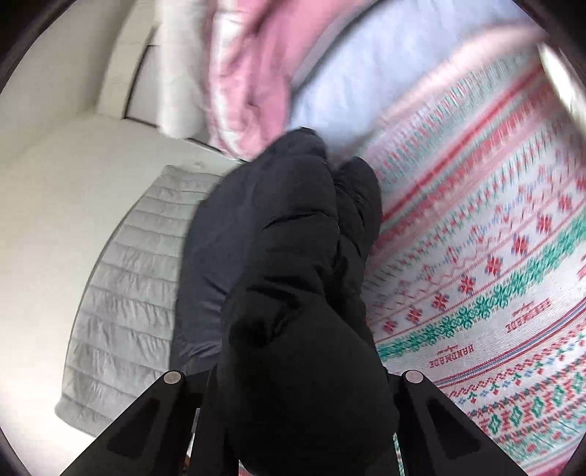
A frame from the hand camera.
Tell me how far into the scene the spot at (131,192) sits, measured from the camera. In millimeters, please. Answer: 1158mm
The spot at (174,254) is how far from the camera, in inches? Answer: 41.4in
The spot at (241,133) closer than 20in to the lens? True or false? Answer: True
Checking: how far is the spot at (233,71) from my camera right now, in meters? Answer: 0.241m
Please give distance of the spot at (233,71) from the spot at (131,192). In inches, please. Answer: 52.6in
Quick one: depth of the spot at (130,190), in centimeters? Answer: 116.3cm
